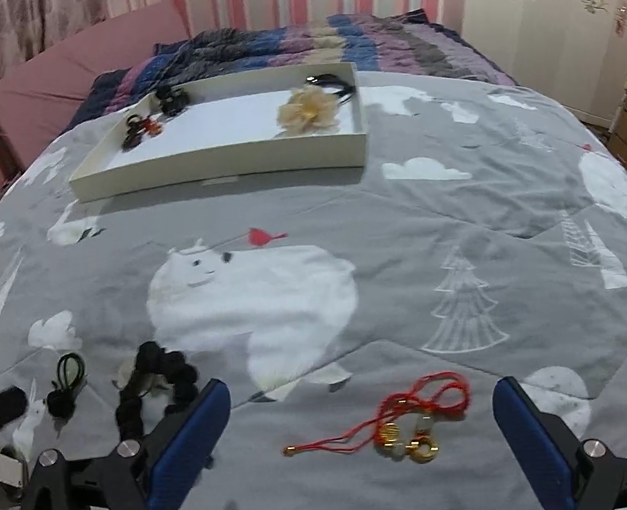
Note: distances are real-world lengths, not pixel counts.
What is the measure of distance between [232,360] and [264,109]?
33.2 cm

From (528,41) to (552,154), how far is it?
7.428 feet

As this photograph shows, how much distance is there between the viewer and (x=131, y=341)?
193 millimetres

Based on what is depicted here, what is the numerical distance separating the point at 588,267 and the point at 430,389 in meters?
0.172

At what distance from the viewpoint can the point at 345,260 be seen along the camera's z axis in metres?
0.219

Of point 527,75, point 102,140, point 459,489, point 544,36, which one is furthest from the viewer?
point 527,75

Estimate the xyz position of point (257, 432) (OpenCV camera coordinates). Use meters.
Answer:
(-0.032, 0.090, 0.151)

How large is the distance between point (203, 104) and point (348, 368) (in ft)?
1.456

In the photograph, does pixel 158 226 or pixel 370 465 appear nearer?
pixel 370 465

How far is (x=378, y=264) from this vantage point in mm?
214

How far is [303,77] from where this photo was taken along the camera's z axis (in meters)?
0.433

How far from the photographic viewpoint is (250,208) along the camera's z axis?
265 mm

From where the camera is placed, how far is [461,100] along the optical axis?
386mm

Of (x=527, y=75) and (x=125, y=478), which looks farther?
(x=527, y=75)

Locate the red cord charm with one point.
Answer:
[406, 427]

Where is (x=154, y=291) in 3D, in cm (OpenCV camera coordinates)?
(-11.6, 2.4, 21.8)

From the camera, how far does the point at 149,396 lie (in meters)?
0.167

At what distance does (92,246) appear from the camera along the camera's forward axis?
0.866ft
